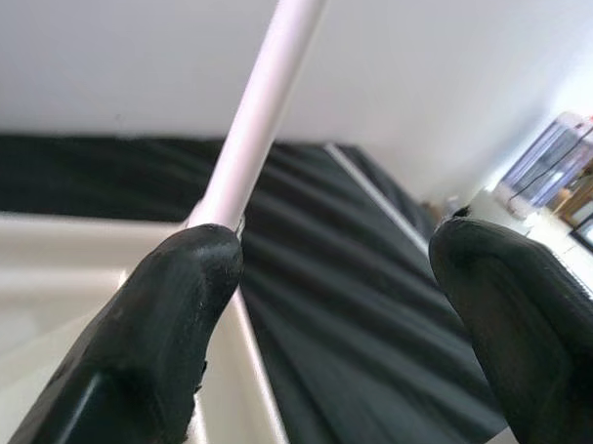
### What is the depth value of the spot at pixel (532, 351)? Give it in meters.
I'd estimate 0.063 m.

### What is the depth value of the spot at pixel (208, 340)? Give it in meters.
I'd estimate 0.081 m.

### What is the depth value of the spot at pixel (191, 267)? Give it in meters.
I'd estimate 0.072 m.

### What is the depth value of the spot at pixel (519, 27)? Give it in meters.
I'd estimate 0.830 m.

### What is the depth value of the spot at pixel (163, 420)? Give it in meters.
I'd estimate 0.063 m.

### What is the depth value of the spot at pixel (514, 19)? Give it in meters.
I'd estimate 0.808 m.

